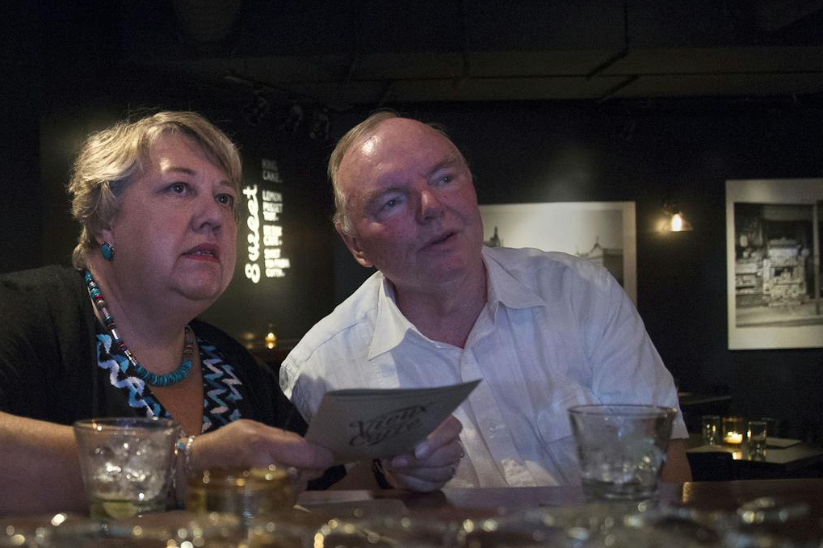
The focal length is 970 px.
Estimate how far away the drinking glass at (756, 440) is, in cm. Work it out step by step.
Edge pixels: (758, 420), (755, 459)
Actual size: about 22.0 cm
Apparent size = sqrt((758 - 755)^2 + (459 - 420)^2) = 39 px
Depth = focal length * actual size / apparent size = 970 * 22.0 / 39 = 547.2 cm
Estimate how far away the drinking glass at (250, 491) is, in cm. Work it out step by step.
Edge pixels: (186, 496), (300, 488)
Actual size: about 13.5 cm
Apparent size = sqrt((300 - 186)^2 + (496 - 488)^2) = 114 px
Depth = focal length * actual size / apparent size = 970 * 13.5 / 114 = 114.9 cm
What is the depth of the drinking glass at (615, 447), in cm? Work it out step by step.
Edge pixels: (568, 414), (676, 414)
Actual size: about 14.2 cm
Apparent size = 676 - 568 = 108 px
Depth = focal length * actual size / apparent size = 970 * 14.2 / 108 = 127.5 cm
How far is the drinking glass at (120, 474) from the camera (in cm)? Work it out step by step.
Edge pixels: (74, 433), (180, 433)
Actual size: about 12.9 cm
Apparent size = 180 - 74 = 106 px
Depth = focal length * actual size / apparent size = 970 * 12.9 / 106 = 118.0 cm
